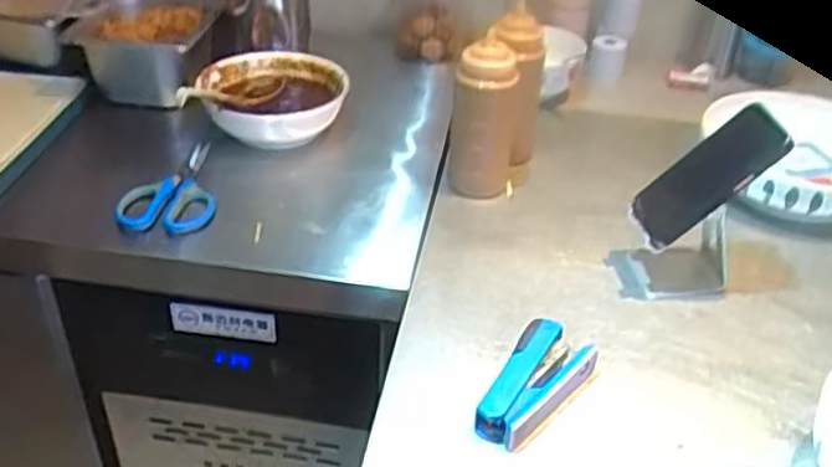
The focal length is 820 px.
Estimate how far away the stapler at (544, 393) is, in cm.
65.3
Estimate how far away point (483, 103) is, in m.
0.859
